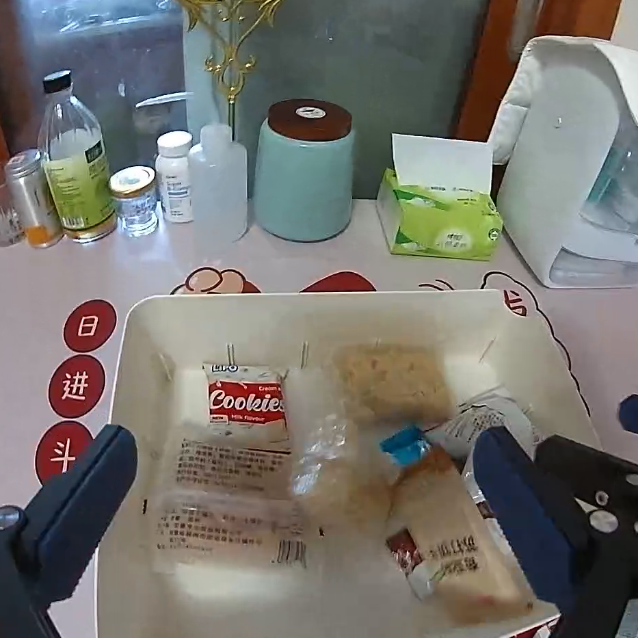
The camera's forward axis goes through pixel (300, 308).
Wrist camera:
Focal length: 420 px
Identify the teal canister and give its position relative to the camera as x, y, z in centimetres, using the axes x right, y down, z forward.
(0.8, -16.7, 38.0)
